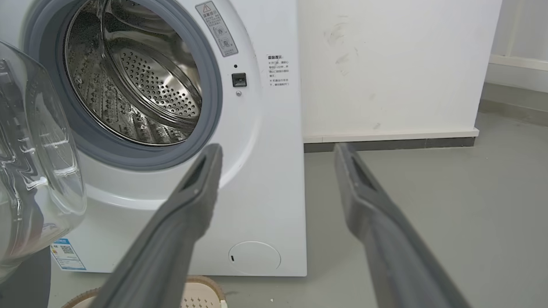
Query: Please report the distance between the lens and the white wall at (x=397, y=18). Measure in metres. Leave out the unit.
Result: 0.900
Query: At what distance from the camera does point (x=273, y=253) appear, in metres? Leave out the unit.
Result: 0.631
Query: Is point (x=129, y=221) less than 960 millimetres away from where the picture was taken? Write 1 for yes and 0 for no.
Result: 1
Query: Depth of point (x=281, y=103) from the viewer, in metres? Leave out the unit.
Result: 0.449
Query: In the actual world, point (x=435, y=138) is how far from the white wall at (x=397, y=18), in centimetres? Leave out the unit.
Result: 48.3
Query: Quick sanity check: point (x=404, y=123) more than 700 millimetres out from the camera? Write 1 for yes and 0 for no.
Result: 1
